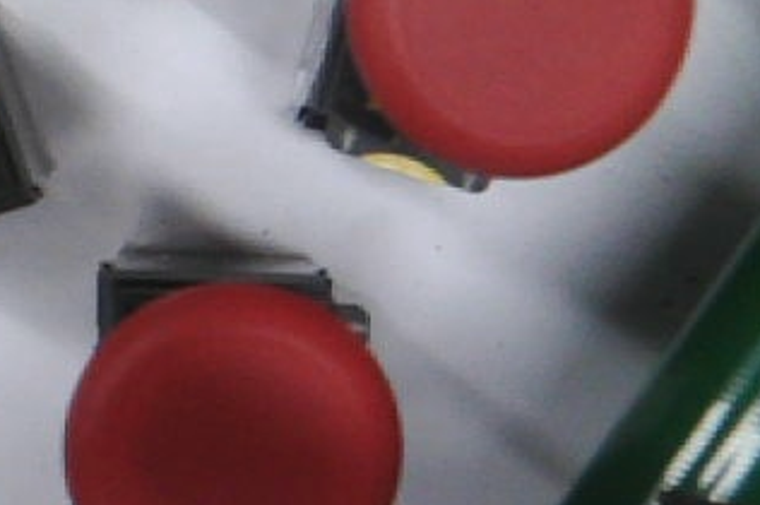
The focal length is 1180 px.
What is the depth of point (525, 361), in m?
0.21
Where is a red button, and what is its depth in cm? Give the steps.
Pixel: (234, 446)
Edge pixels: (66, 448), (402, 448)
Apparent size = 402 - 66 = 336 px
Physical size ≈ 3.8 cm
Depth = focal length * physical size / apparent size = 1180 * 3.8 / 336 = 13.3 cm
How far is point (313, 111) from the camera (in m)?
0.18
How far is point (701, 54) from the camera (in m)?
0.20
